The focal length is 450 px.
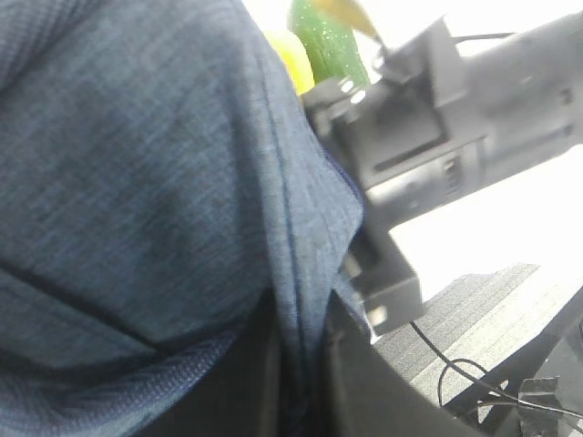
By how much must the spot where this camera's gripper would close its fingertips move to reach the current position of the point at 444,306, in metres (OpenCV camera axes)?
(0.561, 0.344, 1.547)

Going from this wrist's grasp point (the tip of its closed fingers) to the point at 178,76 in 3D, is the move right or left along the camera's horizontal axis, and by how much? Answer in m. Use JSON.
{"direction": "left", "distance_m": 0.030}

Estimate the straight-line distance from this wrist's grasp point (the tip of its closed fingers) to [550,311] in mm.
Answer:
2199

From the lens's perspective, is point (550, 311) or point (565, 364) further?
point (550, 311)

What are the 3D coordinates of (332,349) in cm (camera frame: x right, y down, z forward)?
(0.8, 2.9, 9.0)

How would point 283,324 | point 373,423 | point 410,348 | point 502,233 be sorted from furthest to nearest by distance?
point 410,348, point 502,233, point 283,324, point 373,423

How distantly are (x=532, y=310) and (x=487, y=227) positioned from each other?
1.698m

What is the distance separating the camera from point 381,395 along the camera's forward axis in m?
0.073

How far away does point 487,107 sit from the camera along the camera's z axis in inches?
6.67

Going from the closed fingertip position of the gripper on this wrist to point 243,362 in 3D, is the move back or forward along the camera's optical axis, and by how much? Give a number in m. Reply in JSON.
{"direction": "back", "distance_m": 0.037}

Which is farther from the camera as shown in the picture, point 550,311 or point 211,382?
point 550,311

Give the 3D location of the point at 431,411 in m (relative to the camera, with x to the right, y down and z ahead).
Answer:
(0.021, 0.031, 0.068)

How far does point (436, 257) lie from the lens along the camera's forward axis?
17.40 inches

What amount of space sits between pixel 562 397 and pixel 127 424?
0.596 meters

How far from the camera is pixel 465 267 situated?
0.463m

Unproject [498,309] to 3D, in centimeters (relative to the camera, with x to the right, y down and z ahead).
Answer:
(82.9, 42.2, 180.9)

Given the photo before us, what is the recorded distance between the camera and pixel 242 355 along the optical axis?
8.6cm

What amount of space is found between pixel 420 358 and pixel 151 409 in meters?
1.617

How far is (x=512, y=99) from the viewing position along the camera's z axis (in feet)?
0.555

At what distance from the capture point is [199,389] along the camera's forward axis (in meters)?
0.075

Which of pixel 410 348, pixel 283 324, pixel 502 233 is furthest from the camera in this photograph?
pixel 410 348

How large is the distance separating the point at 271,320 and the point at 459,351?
1.803 m

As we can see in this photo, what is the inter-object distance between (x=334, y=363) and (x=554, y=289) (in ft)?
7.365

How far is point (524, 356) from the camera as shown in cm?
55.4

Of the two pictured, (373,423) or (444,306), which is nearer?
(373,423)

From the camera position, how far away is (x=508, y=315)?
6.018 ft

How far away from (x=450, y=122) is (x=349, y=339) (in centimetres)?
10.8
